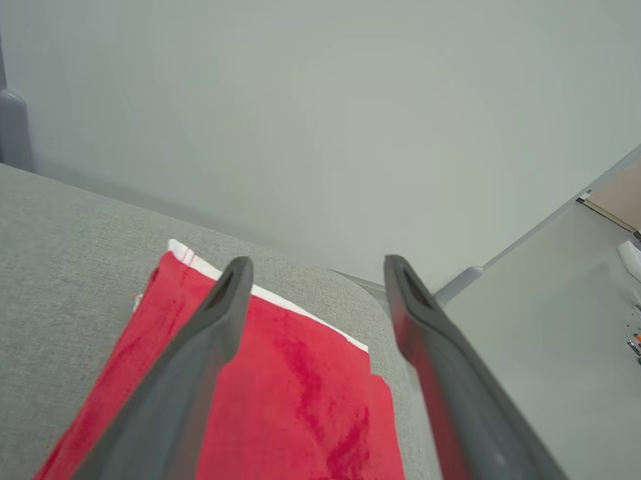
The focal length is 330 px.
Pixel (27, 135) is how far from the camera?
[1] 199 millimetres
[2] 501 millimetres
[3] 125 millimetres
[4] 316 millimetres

2

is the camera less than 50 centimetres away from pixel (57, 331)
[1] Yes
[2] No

1

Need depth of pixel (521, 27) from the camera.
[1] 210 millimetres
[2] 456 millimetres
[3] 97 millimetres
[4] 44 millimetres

2

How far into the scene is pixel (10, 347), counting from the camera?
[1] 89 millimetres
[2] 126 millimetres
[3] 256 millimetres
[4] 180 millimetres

4

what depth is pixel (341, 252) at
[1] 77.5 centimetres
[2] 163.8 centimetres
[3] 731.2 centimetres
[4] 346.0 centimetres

1

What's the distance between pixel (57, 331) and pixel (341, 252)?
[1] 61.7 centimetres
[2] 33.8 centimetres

1

